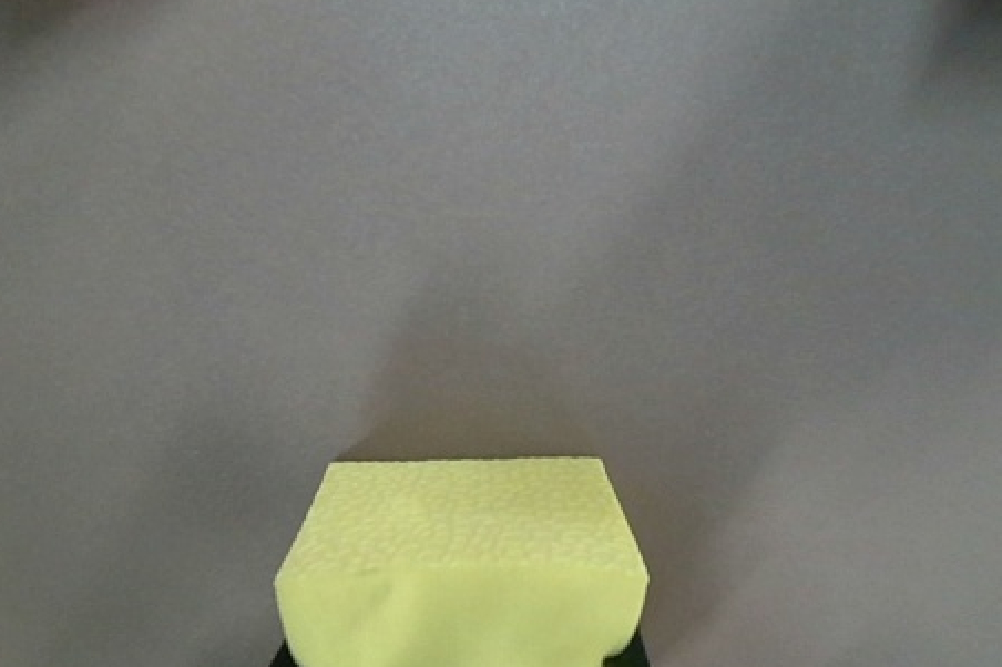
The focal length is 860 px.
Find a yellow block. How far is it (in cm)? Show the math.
Position in the image: (459, 594)
Edge pixels: (302, 664), (599, 664)
Span in the image = 599 - 302 = 297 px
True span ≈ 4.7 cm
Depth = focal length * true span / span in the image = 860 * 4.7 / 297 = 13.6 cm
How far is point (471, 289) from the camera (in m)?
0.19
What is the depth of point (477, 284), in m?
0.19
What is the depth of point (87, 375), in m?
0.18
